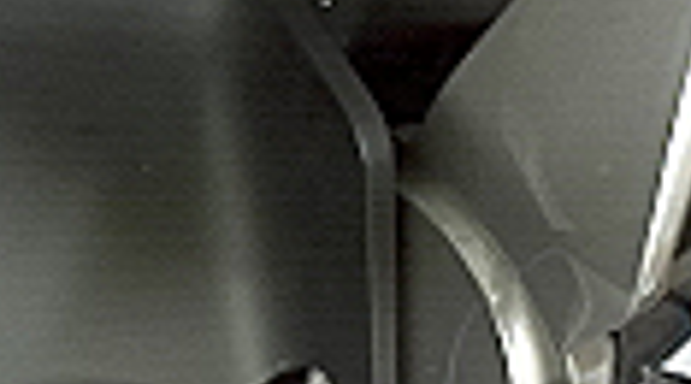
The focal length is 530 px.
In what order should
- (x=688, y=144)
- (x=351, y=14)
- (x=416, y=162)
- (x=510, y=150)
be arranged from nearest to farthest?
1. (x=688, y=144)
2. (x=510, y=150)
3. (x=416, y=162)
4. (x=351, y=14)

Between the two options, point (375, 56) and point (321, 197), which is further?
point (375, 56)

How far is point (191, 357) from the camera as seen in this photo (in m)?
0.179

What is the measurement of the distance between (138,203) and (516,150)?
10.7 cm

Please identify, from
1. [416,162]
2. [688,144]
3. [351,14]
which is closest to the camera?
[688,144]

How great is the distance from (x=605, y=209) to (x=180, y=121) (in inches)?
4.61

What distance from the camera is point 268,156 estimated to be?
0.532 feet

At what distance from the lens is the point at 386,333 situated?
0.171 meters

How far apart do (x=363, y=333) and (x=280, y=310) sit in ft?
0.102

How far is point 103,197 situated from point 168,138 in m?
0.024

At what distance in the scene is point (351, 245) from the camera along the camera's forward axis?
157mm

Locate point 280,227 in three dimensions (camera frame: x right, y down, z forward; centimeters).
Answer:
(-2.0, 1.1, 17.0)

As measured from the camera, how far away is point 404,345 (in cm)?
18.4

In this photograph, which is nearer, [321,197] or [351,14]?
[321,197]

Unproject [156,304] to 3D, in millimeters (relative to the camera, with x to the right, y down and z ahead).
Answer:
(-58, 35, 168)

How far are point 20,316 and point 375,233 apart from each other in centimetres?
9.8

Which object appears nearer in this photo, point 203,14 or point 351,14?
point 203,14

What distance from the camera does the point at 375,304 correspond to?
164 mm

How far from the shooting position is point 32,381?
0.505 feet

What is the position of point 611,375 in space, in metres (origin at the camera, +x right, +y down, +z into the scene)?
(0.074, 0.051, 0.143)

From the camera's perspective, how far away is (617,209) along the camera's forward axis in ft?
0.378

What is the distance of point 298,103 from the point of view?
151 millimetres

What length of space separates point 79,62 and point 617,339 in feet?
0.523
